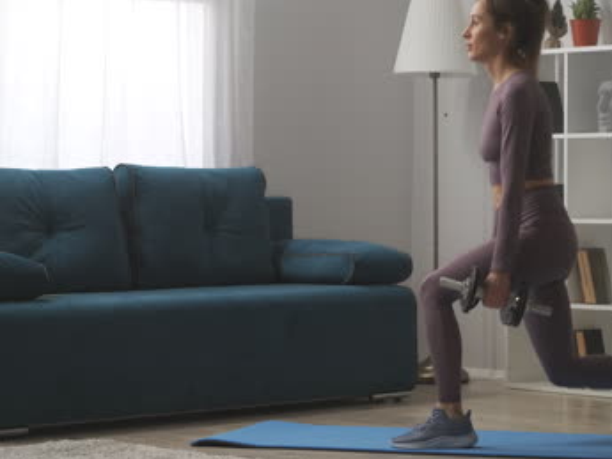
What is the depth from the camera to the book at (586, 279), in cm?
581.2
